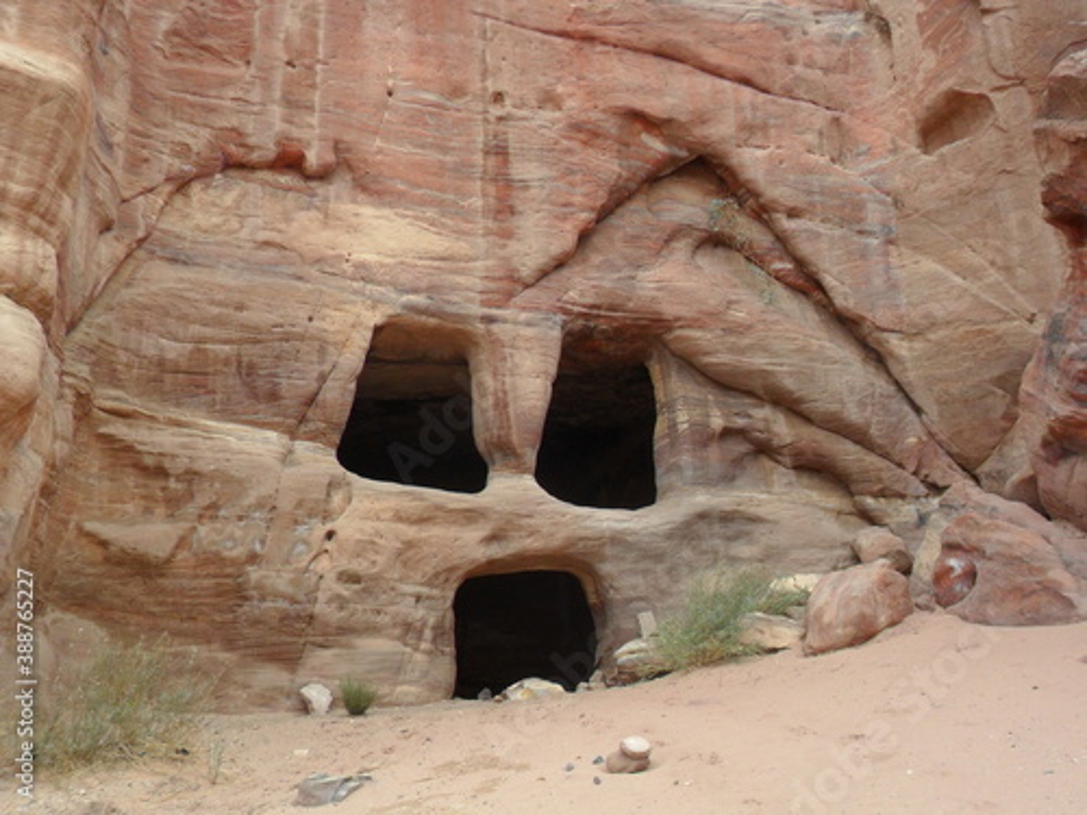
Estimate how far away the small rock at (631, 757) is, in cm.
536.3
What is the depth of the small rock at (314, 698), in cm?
793.0
